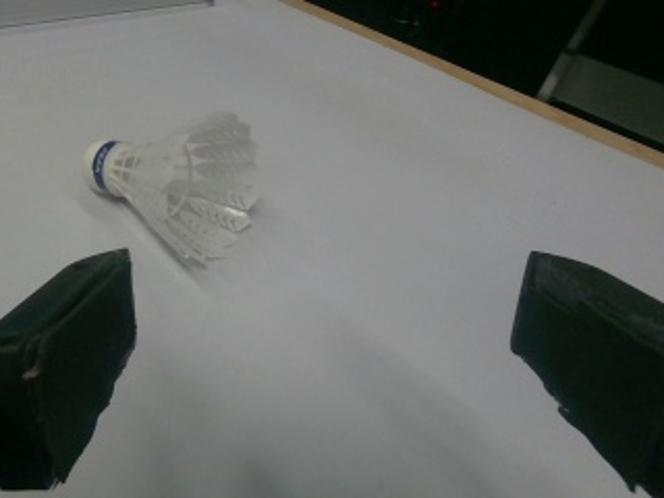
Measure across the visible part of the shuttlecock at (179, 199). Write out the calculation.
Physical size ≈ 5.1 cm
Edges: (164, 138), (194, 259)
Size in the image = sqrt((194 - 164)^2 + (259 - 138)^2) = 125 px
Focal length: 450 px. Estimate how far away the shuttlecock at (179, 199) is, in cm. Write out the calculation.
Depth = focal length * physical size / size in the image = 450 * 5.1 / 125 = 18.4 cm
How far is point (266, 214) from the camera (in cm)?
23.0
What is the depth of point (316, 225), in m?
0.23
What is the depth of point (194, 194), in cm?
18.0
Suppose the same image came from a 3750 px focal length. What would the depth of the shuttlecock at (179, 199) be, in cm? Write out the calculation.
Depth = focal length * physical size / size in the image = 3750 * 5.1 / 125 = 153.0 cm
